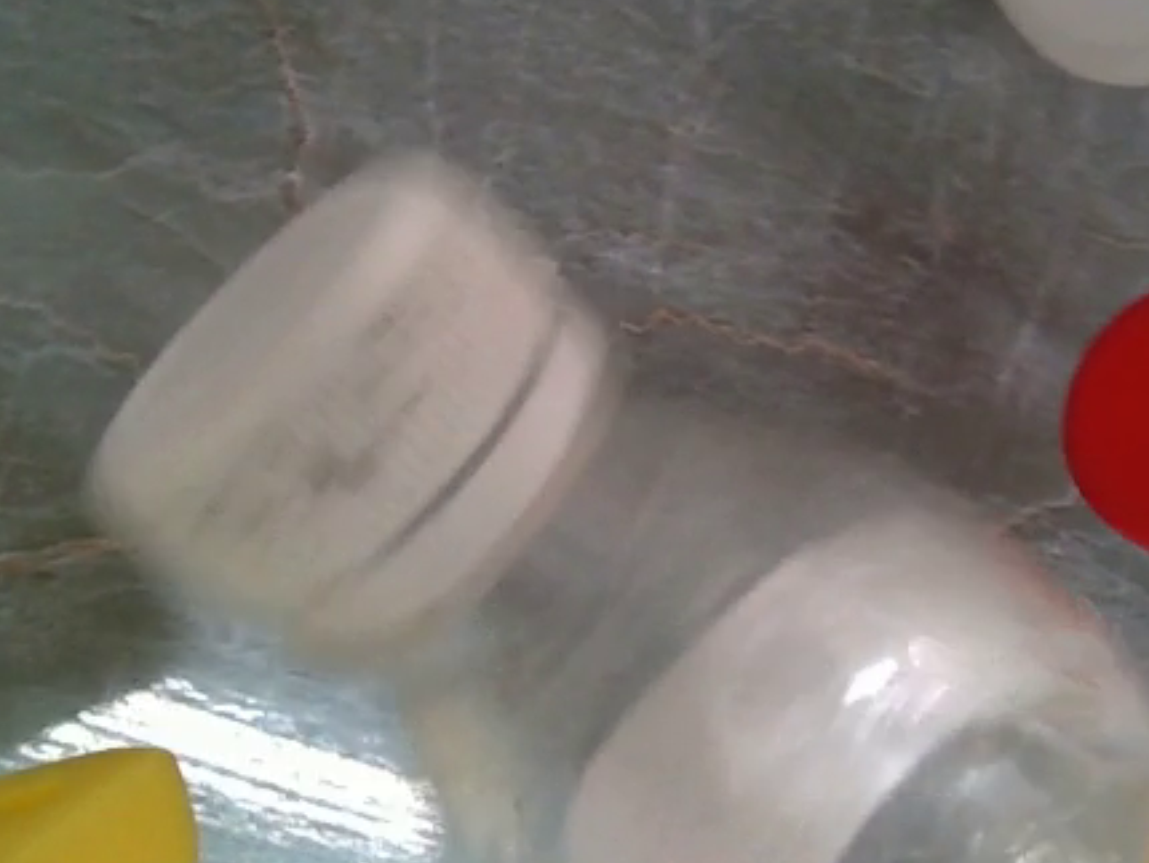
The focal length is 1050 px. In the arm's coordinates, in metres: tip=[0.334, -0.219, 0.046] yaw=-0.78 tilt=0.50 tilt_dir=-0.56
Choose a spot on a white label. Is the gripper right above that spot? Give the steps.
White label: at (899, 631)
Spot straight below the gripper: (695, 802)
Error right in the picture: about 0.014 m
Error up in the picture: about 0.019 m
Picture right, in the arm's axes = (cos(yaw), sin(yaw)) = (cos(-0.78), sin(-0.78)) = (0.711, -0.703)
Picture up, in the arm's axes = (-sin(yaw), cos(yaw)) = (0.703, 0.711)
Move = error right * picture right + error up * picture up = 0.014 * (0.711, -0.703) + 0.019 * (0.703, 0.711) = (0.023, 0.004) m
Goal = tip + move = (0.334, -0.219) + (0.023, 0.004) = (0.357, -0.215) m
Length of the move = sqrt(0.023^2 + 0.004^2) = 0.023 m
Lined up (within 0.02 m)? 0.023 >= 0.02, so no
